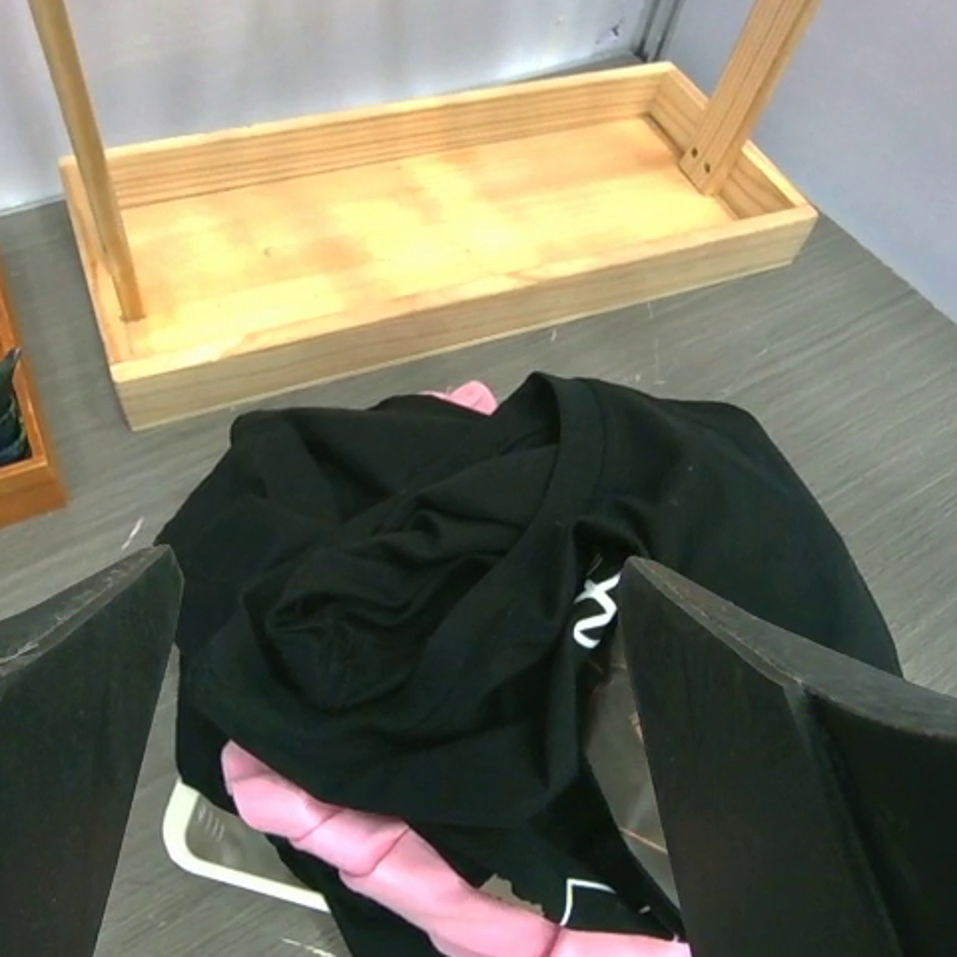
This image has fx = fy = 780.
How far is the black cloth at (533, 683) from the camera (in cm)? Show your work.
Physical size ≈ 18.6 cm
Edge pixels: (497, 410), (564, 906)
Size in pixels = √((564 − 497)² + (906 − 410)²) = 501 px
Distance from the camera = focal length × physical size / size in pixels = 780 × 18.6 / 501 = 29.0 cm
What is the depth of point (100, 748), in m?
0.113
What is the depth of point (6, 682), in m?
0.086
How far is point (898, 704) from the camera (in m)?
0.078
